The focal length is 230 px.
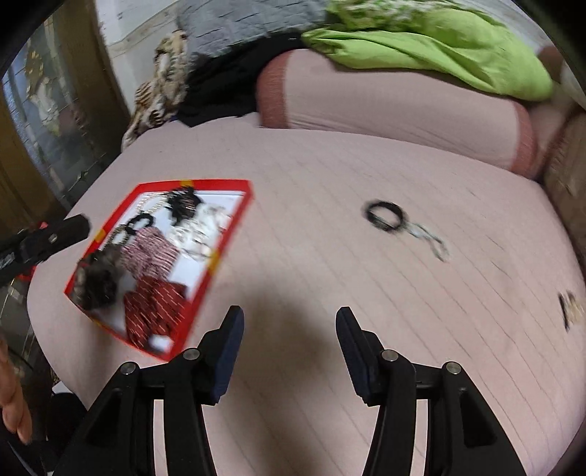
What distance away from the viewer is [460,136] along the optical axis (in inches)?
14.54

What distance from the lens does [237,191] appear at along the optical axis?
0.338 meters

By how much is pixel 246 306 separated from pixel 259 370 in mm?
71

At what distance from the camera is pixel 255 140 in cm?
47.2

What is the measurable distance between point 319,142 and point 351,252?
287 millimetres

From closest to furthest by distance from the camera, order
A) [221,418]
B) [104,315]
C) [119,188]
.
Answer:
1. [221,418]
2. [104,315]
3. [119,188]

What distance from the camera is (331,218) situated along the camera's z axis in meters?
0.296

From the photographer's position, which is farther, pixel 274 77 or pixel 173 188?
pixel 274 77

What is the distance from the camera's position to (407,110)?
1.272 ft

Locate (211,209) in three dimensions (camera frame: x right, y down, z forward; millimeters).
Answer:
(-93, -52, 252)

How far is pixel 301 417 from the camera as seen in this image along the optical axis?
159 millimetres

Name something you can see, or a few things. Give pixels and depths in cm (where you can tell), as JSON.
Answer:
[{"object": "black ring", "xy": [385, 216]}, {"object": "bed", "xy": [329, 164], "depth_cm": 37.2}]

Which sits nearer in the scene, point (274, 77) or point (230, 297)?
point (230, 297)

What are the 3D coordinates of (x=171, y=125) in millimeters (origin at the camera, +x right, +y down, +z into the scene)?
(-410, -445, 614)

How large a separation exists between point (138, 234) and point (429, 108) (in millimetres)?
622

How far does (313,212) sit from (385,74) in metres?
0.402

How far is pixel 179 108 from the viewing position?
0.627m

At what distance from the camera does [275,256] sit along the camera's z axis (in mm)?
269
